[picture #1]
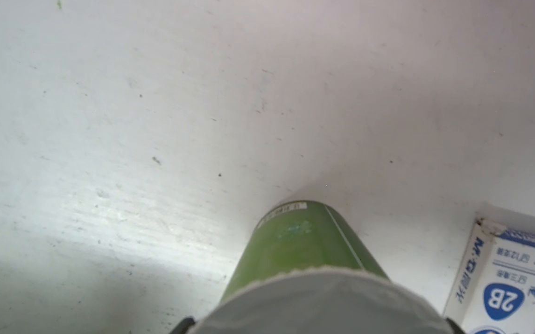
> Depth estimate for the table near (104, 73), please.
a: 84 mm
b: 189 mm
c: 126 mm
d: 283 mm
c
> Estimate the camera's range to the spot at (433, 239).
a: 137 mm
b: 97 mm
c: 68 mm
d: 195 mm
a
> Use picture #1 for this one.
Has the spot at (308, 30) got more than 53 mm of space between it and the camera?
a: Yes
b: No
a
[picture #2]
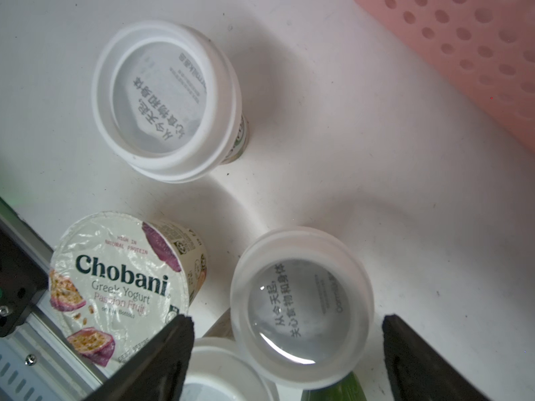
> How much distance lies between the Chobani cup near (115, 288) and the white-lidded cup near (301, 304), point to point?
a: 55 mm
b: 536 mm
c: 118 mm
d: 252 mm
c
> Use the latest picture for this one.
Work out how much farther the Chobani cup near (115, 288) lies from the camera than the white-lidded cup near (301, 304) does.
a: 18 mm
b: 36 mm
b
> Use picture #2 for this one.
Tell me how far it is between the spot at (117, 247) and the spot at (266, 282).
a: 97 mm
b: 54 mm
a
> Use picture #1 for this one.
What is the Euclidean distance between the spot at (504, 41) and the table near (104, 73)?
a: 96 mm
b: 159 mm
b
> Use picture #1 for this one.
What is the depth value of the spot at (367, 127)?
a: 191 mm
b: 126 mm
b
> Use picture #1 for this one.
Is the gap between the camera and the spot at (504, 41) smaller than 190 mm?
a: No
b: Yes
b
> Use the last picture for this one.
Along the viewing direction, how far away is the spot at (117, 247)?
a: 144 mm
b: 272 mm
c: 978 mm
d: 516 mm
a
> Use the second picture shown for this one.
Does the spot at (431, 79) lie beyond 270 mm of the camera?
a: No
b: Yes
a
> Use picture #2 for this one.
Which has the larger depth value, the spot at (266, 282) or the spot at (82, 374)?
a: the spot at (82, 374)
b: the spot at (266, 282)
a
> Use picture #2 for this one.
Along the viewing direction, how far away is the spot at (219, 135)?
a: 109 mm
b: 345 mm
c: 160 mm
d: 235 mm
a
